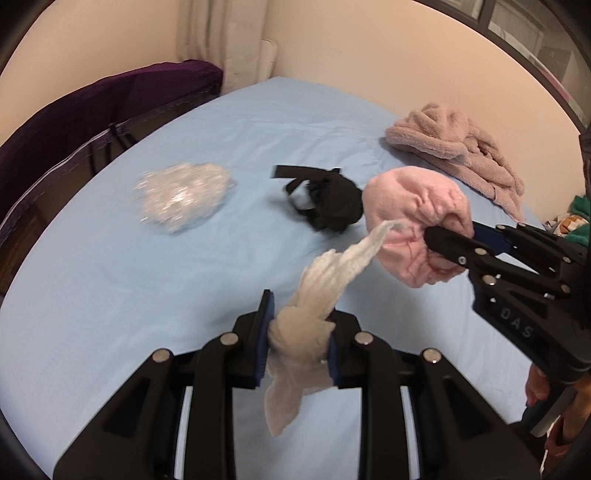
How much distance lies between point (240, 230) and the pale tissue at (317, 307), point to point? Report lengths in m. Close to 0.231 m.
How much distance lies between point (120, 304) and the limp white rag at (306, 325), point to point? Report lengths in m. Close to 0.267 m.
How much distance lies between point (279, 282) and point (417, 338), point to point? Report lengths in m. Close to 0.197 m.
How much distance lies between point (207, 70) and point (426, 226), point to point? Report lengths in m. Close to 0.897 m.
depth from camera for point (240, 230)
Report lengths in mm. Somewhere near 303 mm.
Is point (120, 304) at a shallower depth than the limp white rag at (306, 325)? No.
